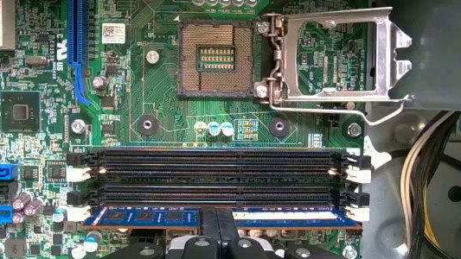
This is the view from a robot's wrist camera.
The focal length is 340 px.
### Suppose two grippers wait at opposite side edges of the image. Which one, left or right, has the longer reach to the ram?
Right

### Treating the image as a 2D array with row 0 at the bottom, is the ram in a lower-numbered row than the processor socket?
Yes

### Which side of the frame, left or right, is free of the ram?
Right

